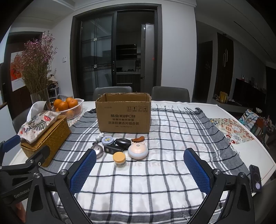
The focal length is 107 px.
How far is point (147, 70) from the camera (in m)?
1.707
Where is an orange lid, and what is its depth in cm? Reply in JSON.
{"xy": [119, 159], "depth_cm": 29.9}
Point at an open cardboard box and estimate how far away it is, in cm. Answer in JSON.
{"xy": [123, 114], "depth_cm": 42.5}
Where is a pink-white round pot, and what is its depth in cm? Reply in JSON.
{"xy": [138, 151], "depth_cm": 33.9}
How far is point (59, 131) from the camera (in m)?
0.362
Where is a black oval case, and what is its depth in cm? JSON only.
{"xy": [123, 143], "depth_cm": 37.0}
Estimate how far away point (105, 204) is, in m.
0.197
